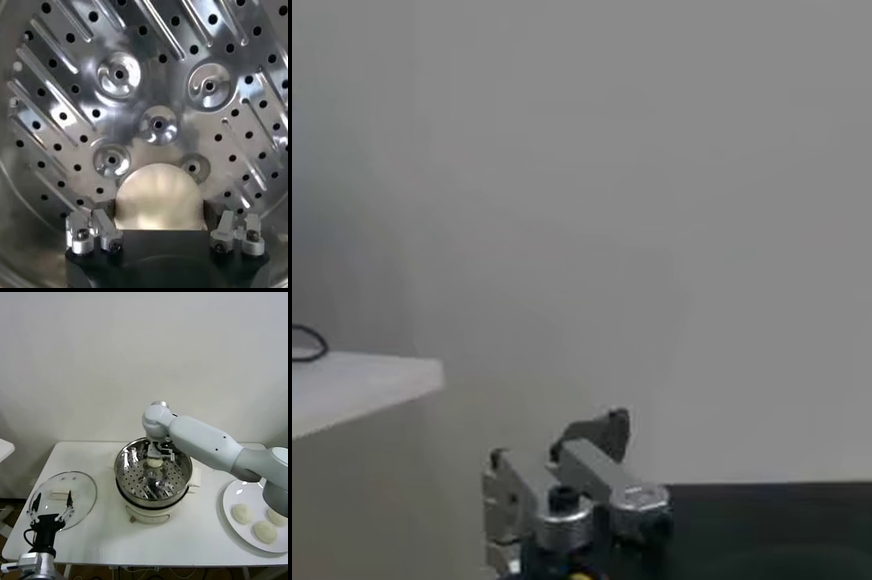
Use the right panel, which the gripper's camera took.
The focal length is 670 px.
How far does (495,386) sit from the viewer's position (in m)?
0.82

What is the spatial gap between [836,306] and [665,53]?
31.3cm

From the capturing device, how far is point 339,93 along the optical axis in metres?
0.84

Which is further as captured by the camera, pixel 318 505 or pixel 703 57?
pixel 318 505

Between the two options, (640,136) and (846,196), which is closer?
(846,196)

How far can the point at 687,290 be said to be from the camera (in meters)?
0.70

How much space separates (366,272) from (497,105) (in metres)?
0.26

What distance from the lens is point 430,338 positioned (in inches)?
33.14

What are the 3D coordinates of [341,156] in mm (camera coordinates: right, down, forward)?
(-274, -158, 849)

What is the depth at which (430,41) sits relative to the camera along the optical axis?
776mm

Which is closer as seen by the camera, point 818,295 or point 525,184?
point 818,295

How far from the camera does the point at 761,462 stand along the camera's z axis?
2.310 feet

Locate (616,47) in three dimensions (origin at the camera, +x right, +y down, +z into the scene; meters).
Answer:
(0.037, -0.252, 0.689)

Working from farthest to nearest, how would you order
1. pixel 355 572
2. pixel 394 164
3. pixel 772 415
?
pixel 355 572
pixel 394 164
pixel 772 415

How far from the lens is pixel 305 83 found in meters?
0.85

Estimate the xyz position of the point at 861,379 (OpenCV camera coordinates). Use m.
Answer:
(0.285, 0.093, 0.645)

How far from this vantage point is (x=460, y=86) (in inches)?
30.32

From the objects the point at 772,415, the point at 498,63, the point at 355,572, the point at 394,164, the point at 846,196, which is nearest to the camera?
the point at 846,196

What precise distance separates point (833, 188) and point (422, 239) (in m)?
0.47

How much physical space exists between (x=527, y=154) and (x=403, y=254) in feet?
0.65

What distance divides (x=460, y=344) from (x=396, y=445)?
0.540 feet

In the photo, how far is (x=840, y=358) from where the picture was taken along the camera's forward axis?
0.65 metres

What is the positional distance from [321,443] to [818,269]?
26.11 inches
